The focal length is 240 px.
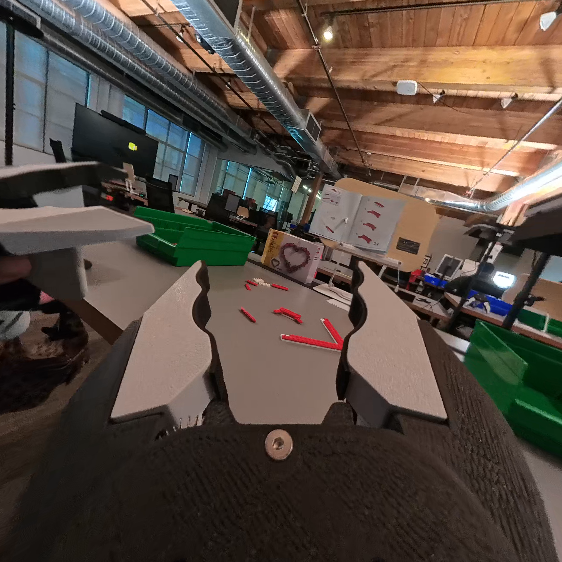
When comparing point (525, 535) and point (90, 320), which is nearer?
point (525, 535)

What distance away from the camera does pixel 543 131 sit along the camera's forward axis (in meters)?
3.355

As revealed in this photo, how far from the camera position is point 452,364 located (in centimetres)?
7.2

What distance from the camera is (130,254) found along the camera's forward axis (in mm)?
566

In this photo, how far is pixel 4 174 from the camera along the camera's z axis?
0.533ft

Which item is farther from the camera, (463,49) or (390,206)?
(463,49)

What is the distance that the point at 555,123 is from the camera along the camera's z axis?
3.288 meters

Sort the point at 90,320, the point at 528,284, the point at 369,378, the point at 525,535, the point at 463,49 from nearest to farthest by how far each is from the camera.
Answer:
the point at 525,535 → the point at 369,378 → the point at 90,320 → the point at 528,284 → the point at 463,49

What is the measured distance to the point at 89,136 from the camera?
4783mm

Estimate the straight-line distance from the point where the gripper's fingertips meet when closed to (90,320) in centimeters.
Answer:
31.8

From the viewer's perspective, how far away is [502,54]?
2.583 meters

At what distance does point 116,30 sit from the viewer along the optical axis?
3522 mm

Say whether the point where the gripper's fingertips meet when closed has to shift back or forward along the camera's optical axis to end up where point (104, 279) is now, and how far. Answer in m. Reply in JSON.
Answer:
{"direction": "forward", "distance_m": 0.251}

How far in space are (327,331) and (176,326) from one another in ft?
1.407

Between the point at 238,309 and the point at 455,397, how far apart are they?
413 millimetres

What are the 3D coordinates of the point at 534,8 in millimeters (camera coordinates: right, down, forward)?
(2323, -2497, 2157)

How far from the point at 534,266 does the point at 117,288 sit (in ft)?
3.414

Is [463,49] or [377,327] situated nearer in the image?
[377,327]

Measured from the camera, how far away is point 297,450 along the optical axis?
0.162 ft

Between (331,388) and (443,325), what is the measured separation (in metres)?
2.366

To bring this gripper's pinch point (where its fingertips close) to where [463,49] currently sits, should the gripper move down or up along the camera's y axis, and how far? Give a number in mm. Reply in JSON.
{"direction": "up", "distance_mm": 2655}

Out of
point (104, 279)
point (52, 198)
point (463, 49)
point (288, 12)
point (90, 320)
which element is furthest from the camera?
point (288, 12)

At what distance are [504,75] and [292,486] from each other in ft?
13.860

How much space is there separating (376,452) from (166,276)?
52.8cm

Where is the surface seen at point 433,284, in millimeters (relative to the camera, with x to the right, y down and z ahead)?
(2447, 54, 3780)

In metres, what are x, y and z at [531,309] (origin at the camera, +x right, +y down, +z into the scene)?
(1.692, 0.193, 1.593)

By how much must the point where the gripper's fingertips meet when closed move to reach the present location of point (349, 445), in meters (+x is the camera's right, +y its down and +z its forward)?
(0.015, 0.048, -0.104)
